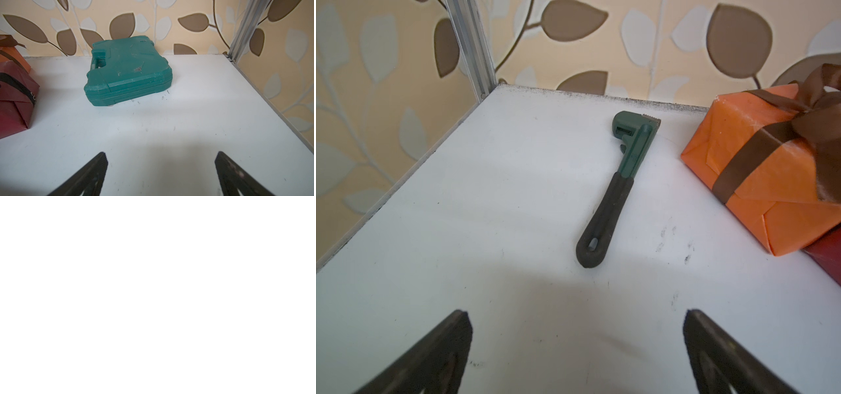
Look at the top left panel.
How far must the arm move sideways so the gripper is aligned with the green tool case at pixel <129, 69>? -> 73 mm left
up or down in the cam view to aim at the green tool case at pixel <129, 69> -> up
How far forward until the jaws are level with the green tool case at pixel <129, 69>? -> 194 mm
